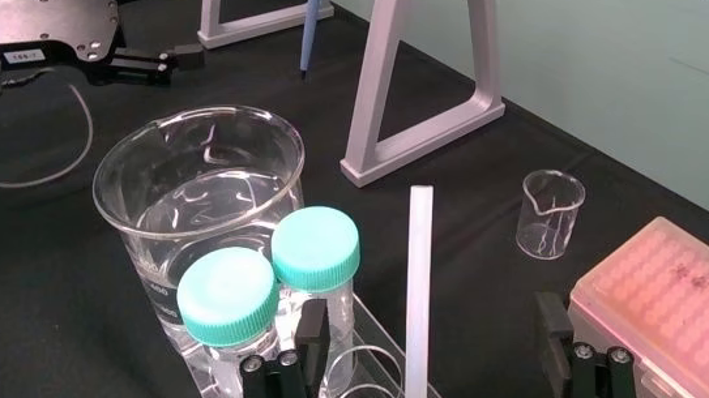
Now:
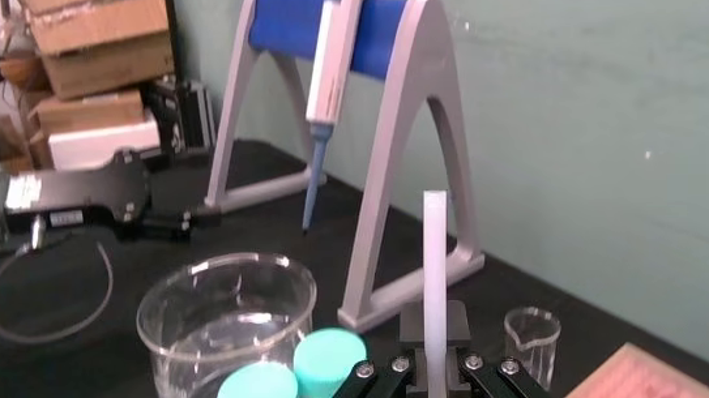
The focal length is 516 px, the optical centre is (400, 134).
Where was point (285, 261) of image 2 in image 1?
[267, 116]
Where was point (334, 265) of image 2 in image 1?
[339, 109]
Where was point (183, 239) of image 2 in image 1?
[162, 82]
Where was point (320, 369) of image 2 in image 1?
[301, 256]
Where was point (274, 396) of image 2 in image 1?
[247, 289]
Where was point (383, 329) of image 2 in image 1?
[392, 180]
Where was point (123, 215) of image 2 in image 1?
[88, 55]
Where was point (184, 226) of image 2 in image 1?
[161, 68]
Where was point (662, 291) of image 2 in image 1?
[689, 143]
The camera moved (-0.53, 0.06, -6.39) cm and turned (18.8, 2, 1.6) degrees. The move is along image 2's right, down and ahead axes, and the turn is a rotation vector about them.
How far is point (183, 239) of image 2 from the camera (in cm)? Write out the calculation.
In image 1: (162, 82)
Lens distortion: small
With the camera's turn undone = (162, 82) rotated by (-18.8, -2, -1.6) degrees = (135, 261)
Parallax in x = 135 − 183 = -48 px
Pixels from centre = 135 − 400 = -265 px
Depth = (focal length × move right − pixels from centre × move ahead) / parallax = (516 × (-0.53) − (-265) × (-6.39)) / (-48) = (-273.48 − 1693.35) / (-48) = -1966.83 / (-48) = 41.0 cm
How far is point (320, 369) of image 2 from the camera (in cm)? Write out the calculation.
In image 1: (301, 256)
Lens distortion: small
With the camera's turn undone = (301, 256) rotated by (-18.8, -2, -1.6) degrees = (272, 463)
Parallax in y = 463 − 369 = 94 px
Pixels from centre = 463 − 134 = 329 px
Depth = (focal length × move down − pixels from centre × move ahead) / parallax = (516 × 0.06 − 329 × (-6.39)) / 94 = (30.96 − (-2102.31)) / 94 = 2133.27 / 94 = 22.7 cm
